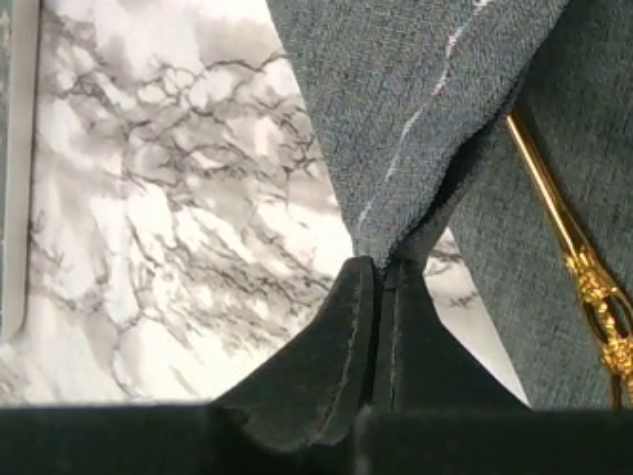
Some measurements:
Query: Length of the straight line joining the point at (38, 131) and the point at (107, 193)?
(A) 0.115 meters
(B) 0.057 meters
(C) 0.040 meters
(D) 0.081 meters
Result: (D)
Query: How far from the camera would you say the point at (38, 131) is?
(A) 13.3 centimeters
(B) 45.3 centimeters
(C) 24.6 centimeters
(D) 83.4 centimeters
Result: (B)
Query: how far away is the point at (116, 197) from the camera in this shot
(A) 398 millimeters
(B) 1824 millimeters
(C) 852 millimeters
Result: (A)
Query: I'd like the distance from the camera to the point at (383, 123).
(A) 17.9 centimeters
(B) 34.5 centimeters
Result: (A)
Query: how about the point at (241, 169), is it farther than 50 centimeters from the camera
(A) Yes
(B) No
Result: (B)
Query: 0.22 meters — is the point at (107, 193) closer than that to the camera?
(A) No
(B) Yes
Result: (A)
